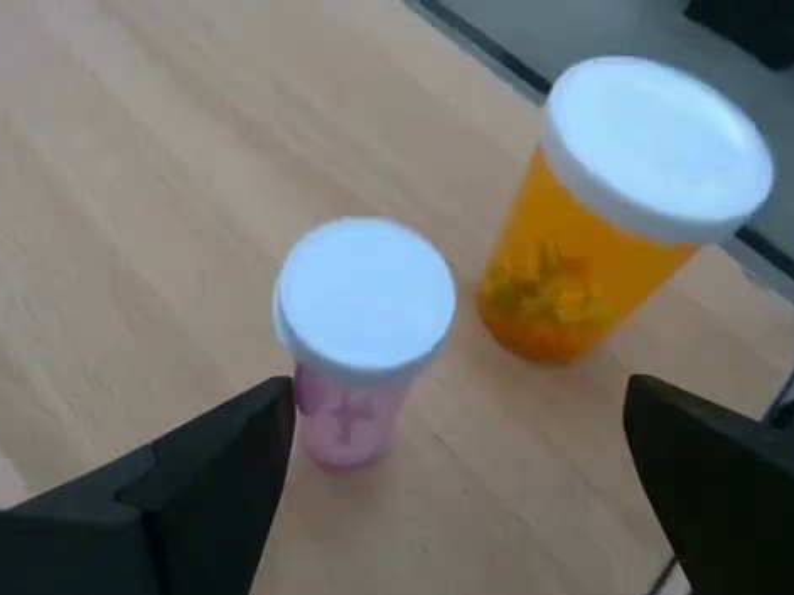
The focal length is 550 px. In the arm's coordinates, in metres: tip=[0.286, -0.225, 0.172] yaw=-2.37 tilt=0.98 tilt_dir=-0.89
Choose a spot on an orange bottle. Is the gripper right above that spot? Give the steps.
Orange bottle: pixel (619, 213)
Where the gripper would land: (441, 448)
Error right in the picture: about 0.021 m
Error up in the picture: about 0.022 m
Picture right, in the arm's axes = (cos(yaw), sin(yaw)) = (cos(-2.37), sin(-2.37)) = (-0.717, -0.697)
Picture up, in the arm's axes = (-sin(yaw), cos(yaw)) = (0.697, -0.717)
Move = error right * picture right + error up * picture up = 0.021 * (-0.717, -0.697) + 0.022 * (0.697, -0.717) = (0.000, -0.030) m
Target = tip + move = (0.286, -0.225) + (0.000, -0.030) = (0.286, -0.255) m
Length of the move = sqrt(0.000^2 + (-0.030)^2) = 0.030 m
Lined up (within 0.02 m)? 0.030 >= 0.02, so no
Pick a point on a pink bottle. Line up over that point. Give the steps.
Pink bottle: pixel (359, 337)
Where the gripper would land: (441, 448)
Error right in the picture: about -0.023 m
Error up in the picture: about -0.007 m (measured in the arm's xy plane; from this camera angle, the point appears above the landing spot)
Picture right, in the arm's axes = (cos(yaw), sin(yaw)) = (cos(-2.37), sin(-2.37)) = (-0.717, -0.697)
Picture up, in the arm's axes = (-sin(yaw), cos(yaw)) = (0.697, -0.717)
Move = error right * picture right + error up * picture up = -0.023 * (-0.717, -0.697) + (-0.007) * (0.697, -0.717) = (0.012, 0.021) m
Target = tip + move = (0.286, -0.225) + (0.012, 0.021) = (0.298, -0.204) m
Length of the move = sqrt(0.012^2 + 0.021^2) = 0.024 m
Lined up before the move (within 0.02 m)? 0.024 >= 0.02, so no
